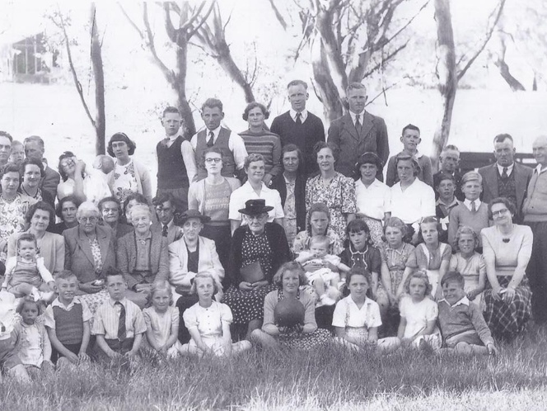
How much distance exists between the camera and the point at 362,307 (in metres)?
6.14

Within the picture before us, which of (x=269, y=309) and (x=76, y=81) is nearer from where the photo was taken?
(x=269, y=309)

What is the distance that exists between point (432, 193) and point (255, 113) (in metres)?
1.75

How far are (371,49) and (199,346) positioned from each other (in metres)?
3.55

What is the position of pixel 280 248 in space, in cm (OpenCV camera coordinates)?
(6, 36, 656)

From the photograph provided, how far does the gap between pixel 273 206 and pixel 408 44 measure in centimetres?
227

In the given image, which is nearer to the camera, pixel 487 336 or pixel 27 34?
pixel 487 336

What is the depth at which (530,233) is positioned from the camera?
21.6 feet

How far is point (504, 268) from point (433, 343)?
3.37 ft

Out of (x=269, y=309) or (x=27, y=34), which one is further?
(x=27, y=34)

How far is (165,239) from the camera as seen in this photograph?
6.47m

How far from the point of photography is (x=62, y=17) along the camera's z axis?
23.8ft

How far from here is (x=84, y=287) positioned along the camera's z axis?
6.19 metres

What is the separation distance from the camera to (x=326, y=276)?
6.41 metres

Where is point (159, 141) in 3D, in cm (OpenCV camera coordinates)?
(-109, -61, 738)

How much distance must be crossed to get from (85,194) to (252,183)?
57.9 inches

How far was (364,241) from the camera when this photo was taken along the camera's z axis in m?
6.51

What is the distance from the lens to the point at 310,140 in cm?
724

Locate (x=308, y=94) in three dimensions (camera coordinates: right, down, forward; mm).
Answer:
(342, -1084, 7580)

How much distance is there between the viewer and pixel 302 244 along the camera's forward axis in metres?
6.61

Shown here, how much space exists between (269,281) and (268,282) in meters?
0.04
